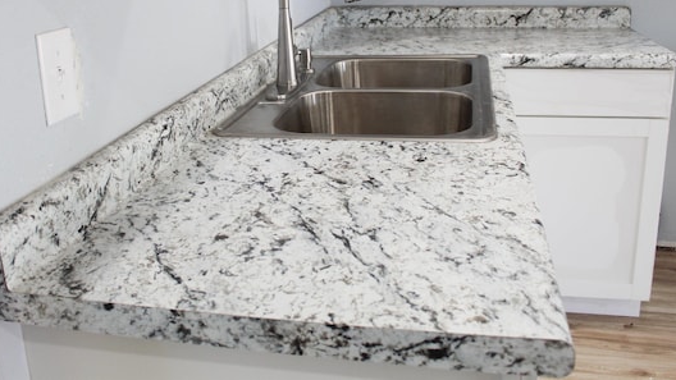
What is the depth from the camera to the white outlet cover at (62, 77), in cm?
85.6
